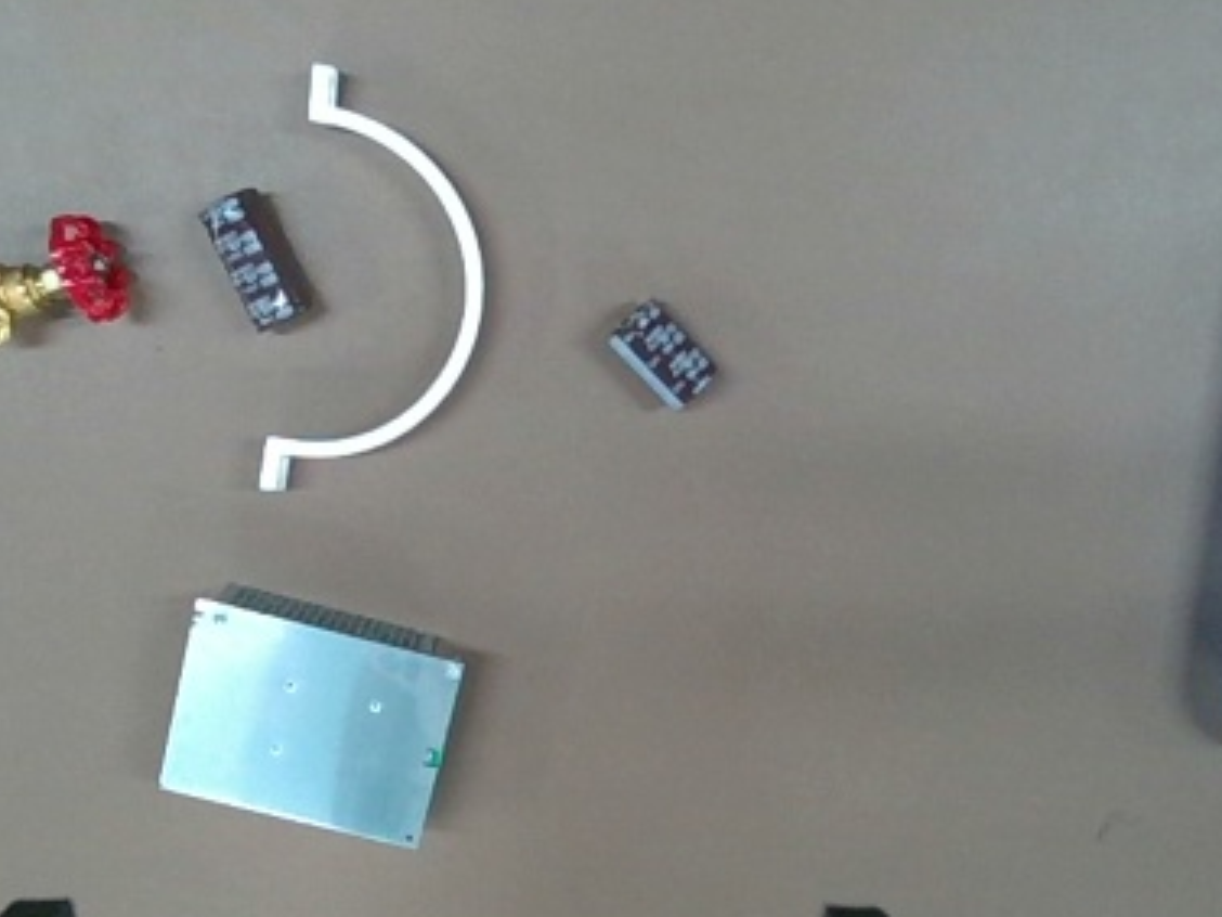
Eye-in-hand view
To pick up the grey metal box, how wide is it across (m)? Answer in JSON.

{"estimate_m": 0.129}

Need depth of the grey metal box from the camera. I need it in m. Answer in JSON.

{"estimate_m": 0.603}

